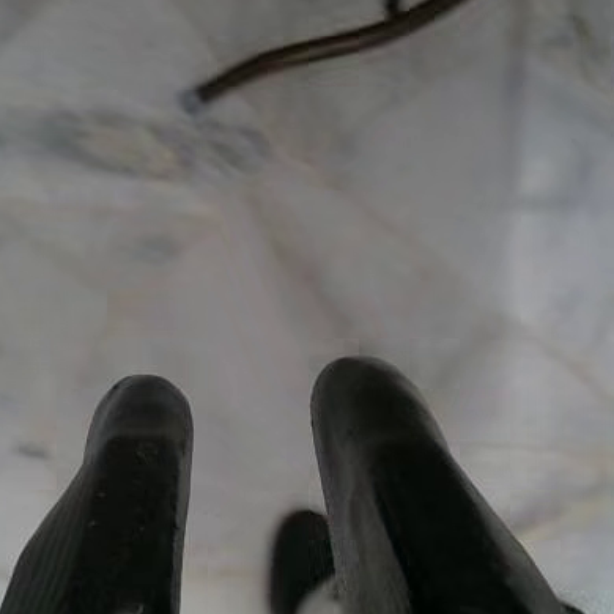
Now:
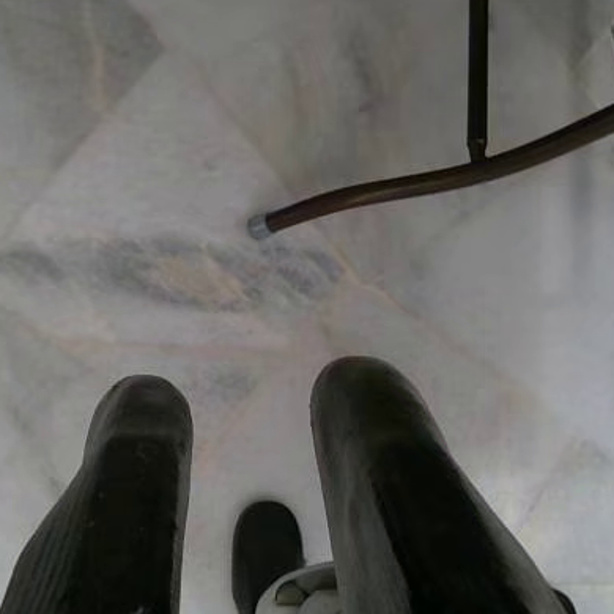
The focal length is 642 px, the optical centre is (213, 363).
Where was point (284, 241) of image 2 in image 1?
[217, 117]
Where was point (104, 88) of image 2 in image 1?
out of view
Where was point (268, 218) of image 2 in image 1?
[201, 90]
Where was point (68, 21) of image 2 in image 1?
out of view
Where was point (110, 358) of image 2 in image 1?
[45, 219]
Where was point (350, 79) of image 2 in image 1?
out of view
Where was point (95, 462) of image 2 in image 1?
on the gripper
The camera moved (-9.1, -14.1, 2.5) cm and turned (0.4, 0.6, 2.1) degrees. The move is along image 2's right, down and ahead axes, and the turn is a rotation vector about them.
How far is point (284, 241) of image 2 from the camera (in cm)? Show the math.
In image 1: (217, 117)
Lens distortion: small
Without the rotation = (217, 117) rotated by (-0.4, -0.6, -2.1) degrees = (201, 122)
Parallax in y = 122 - 241 = -119 px
Pixels from centre = 122 - 363 = -241 px
Depth = (focal length · move down - pixels from centre · move ahead) / parallax = (642 · (-14.1) - (-241) · 2.5) / (-119) = (-9052.2 - (-602.5)) / (-119) = -8449.7 / (-119) = 71.0 cm
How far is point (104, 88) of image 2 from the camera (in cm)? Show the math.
In image 1: out of view, so can't triangulate
Depth ≈ 73.3 cm
